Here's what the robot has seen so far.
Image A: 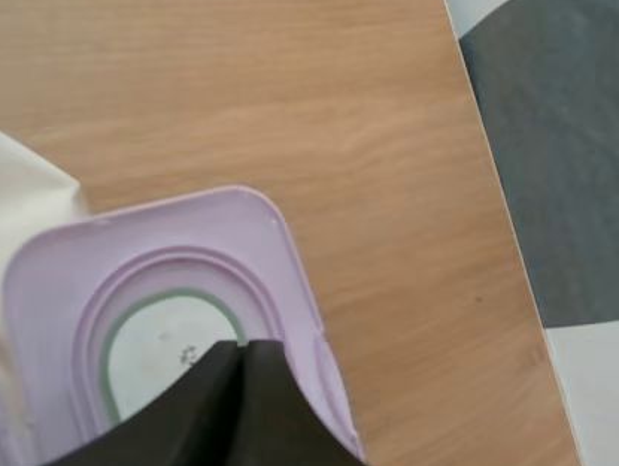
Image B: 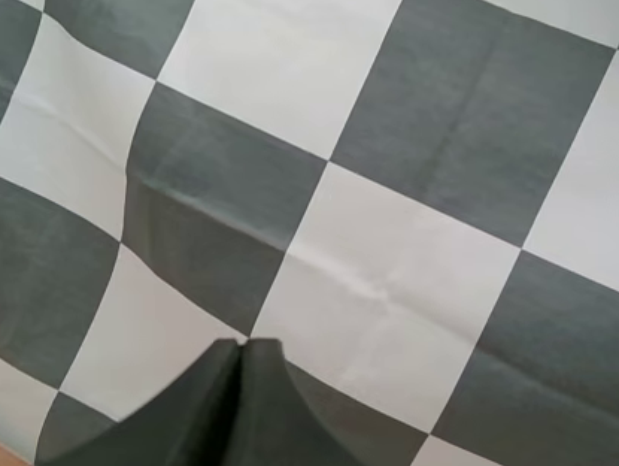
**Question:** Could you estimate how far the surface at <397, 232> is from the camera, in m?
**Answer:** 0.424 metres

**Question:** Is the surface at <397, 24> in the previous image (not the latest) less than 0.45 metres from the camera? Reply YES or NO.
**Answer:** YES

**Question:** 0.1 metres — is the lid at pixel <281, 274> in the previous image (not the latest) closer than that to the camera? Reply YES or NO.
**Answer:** NO

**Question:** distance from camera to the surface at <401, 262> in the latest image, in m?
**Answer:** 0.424 metres

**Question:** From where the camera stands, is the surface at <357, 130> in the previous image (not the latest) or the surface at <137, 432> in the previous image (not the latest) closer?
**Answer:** the surface at <137, 432> in the previous image (not the latest)

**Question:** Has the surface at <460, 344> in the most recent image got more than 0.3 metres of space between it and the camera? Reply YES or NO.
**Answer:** YES

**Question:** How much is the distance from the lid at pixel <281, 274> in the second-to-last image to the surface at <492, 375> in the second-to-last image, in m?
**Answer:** 0.162 metres

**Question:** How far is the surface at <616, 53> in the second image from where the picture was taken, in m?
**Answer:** 0.382 metres

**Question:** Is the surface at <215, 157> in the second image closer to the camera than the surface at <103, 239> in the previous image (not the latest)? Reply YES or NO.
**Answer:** NO

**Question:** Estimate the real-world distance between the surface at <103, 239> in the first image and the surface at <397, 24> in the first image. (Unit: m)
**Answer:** 0.199 metres

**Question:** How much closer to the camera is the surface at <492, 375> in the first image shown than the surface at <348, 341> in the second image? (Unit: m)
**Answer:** 0.177 metres

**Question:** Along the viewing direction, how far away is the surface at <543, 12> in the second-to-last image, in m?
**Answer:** 0.255 metres

